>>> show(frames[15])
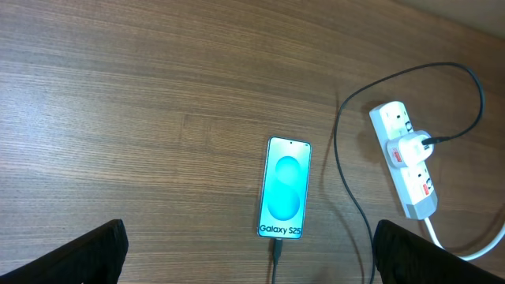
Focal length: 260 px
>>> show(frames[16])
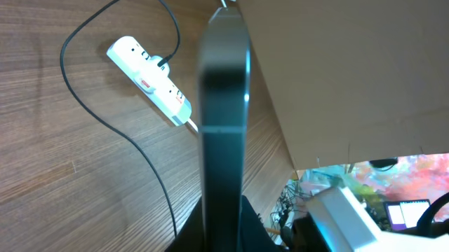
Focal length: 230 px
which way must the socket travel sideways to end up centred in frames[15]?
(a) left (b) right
(a)
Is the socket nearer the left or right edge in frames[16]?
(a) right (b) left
(b)
